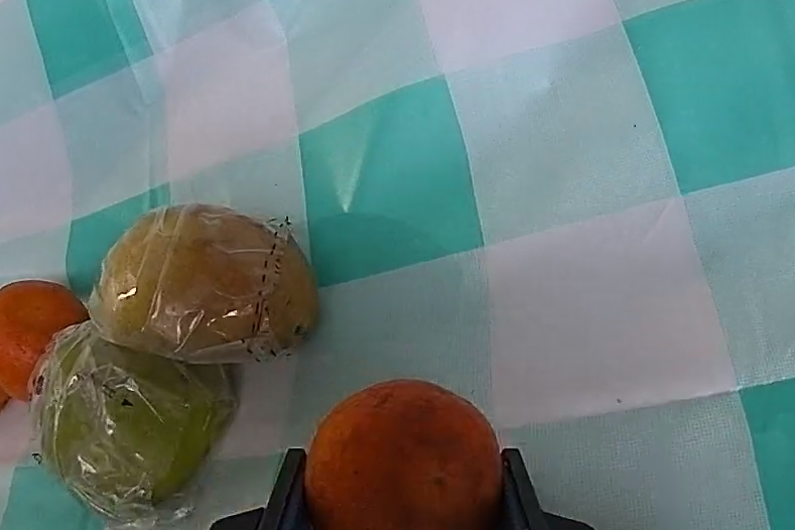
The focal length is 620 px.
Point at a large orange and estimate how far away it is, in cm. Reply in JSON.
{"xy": [400, 478], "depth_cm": 10.0}
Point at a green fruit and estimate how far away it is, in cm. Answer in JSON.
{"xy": [132, 423], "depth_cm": 14.7}
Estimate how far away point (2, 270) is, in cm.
24.4
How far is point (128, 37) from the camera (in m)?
0.216
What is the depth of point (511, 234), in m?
0.172
